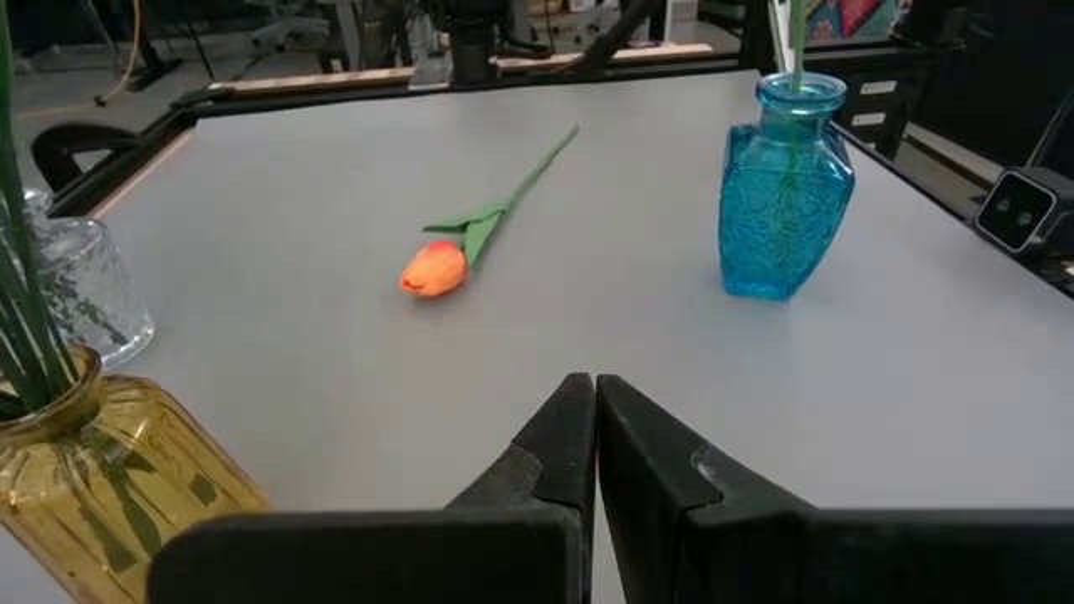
If the yellow vase were slid sideways to the farther side edge of the photo, which edge would it reach, left or right? Answer: right
To push the yellow vase off the nearer of the photo's left and right edges, which side of it do I poke, right or left? Answer: right
